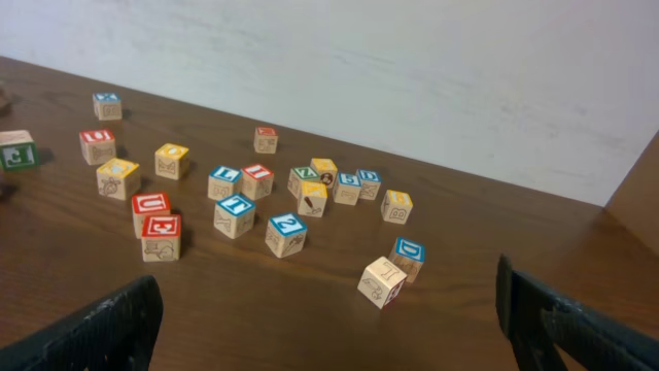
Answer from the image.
> If the image were rotated by four quarter turns, would the pale yellow-faced cube located at (172, 160) sit on the left or right?
left
> Does a leftward nudge carry the pale yellow-faced cube located at (172, 160) away from the centre or toward the centre of the image?
away from the centre
